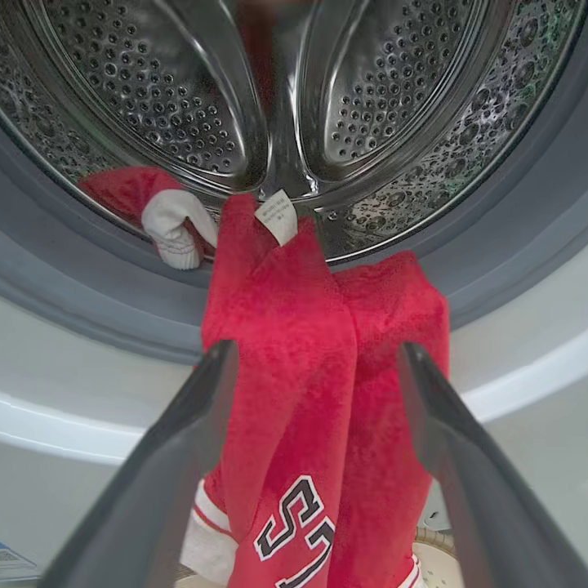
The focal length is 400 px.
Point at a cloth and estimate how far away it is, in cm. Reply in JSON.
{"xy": [137, 193], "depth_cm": 21.7}
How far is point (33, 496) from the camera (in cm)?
24.3
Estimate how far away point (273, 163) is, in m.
0.491
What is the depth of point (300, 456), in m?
0.213
